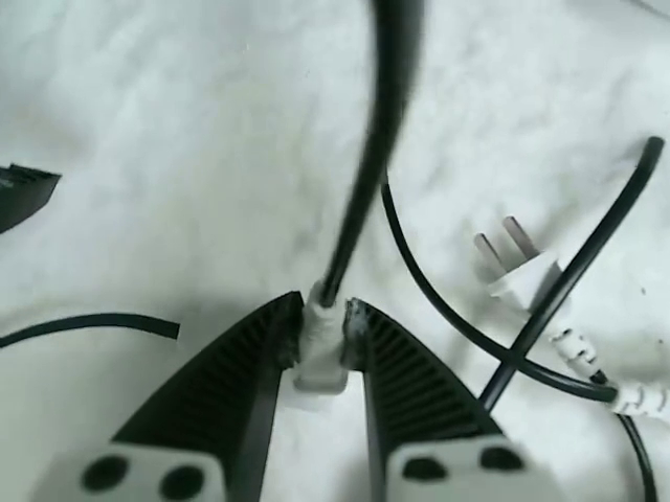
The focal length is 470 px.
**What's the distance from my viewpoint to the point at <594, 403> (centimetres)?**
It's 14.6 centimetres away.

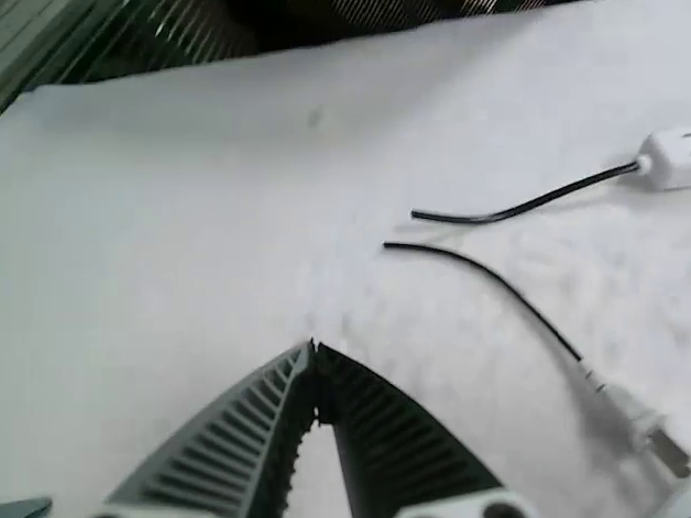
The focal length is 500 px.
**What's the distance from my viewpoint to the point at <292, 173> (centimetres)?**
It's 36.4 centimetres away.

